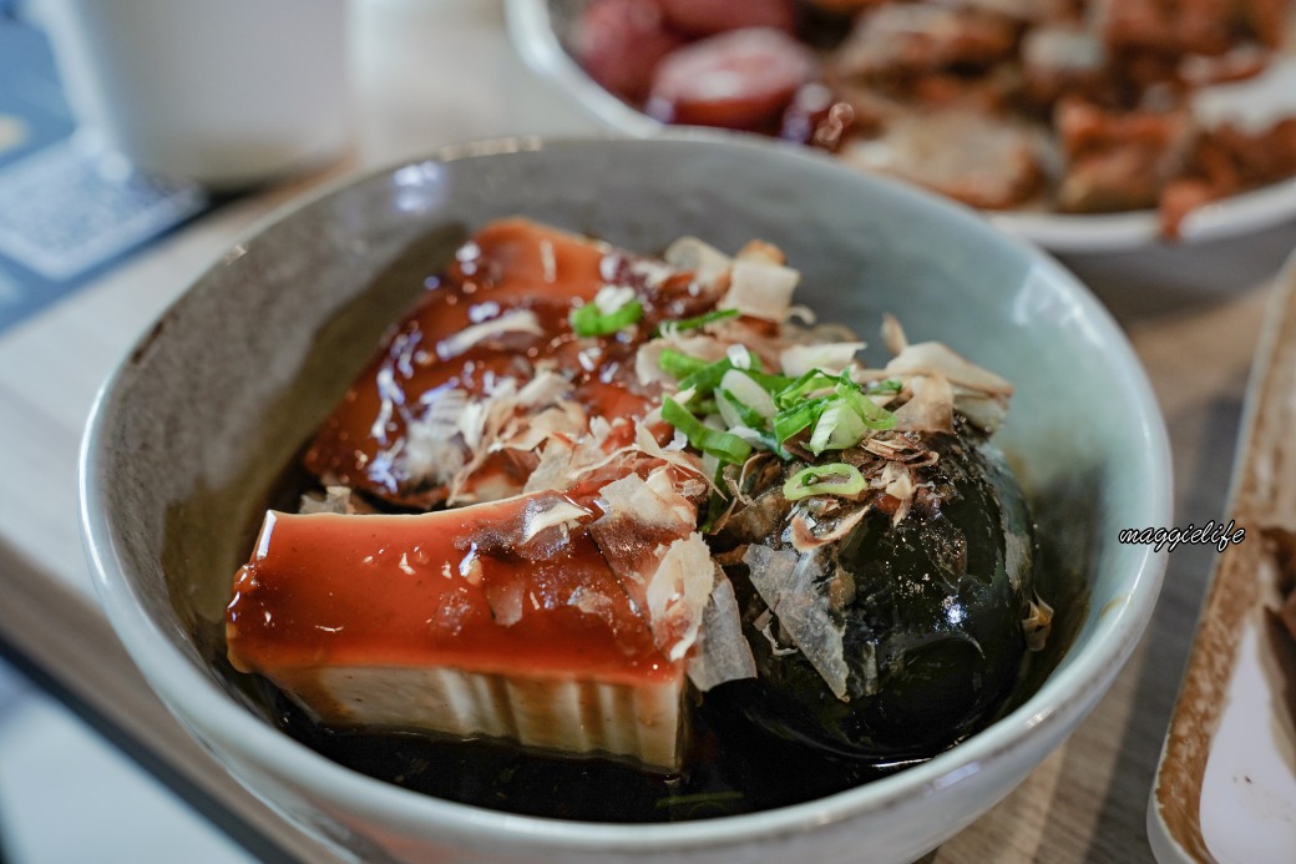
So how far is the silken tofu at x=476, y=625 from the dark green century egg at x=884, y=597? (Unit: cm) About 4.7 cm.
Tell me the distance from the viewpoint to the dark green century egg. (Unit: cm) About 17.2 cm.
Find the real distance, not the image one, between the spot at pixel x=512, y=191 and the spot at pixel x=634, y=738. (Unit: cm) About 10.3 cm.
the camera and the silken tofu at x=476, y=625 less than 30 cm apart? Yes.
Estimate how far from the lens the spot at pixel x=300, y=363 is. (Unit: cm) About 22.9 cm.
